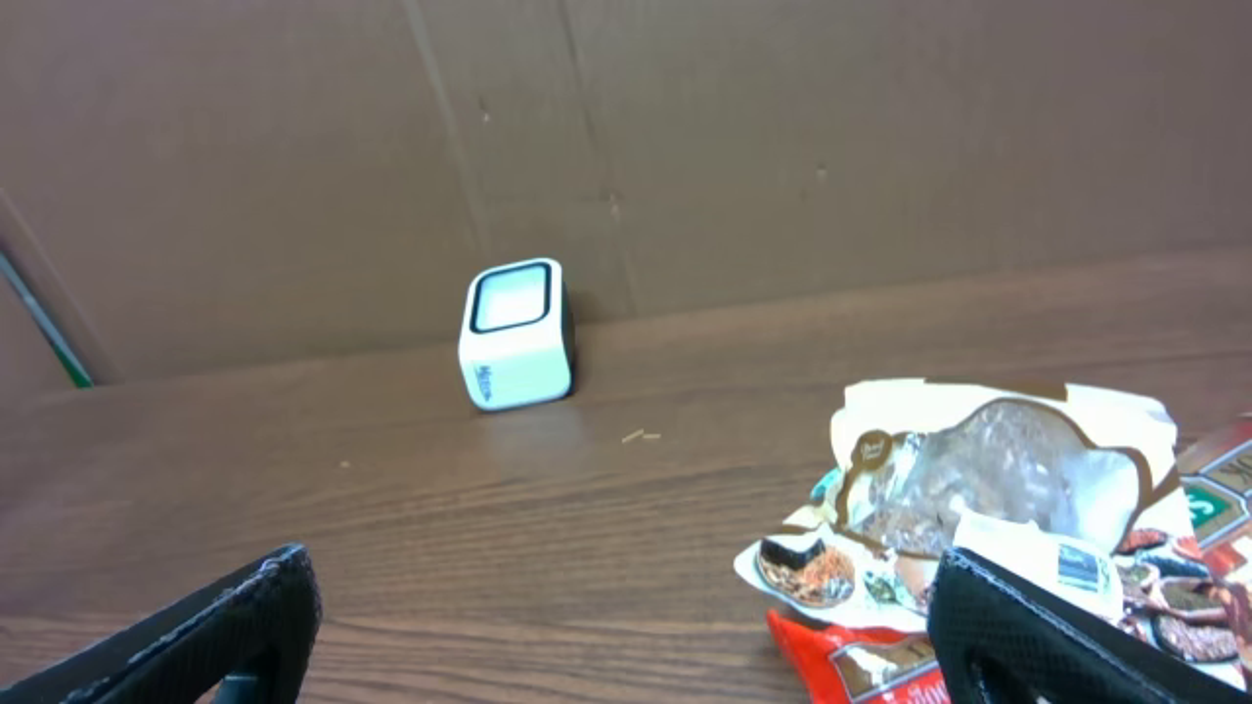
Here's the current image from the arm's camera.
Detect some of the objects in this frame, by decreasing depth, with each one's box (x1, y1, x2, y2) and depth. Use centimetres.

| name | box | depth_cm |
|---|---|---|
| small white box | [458, 258, 575, 411] | 51.6 |
| red food package | [767, 610, 951, 704] | 21.8 |

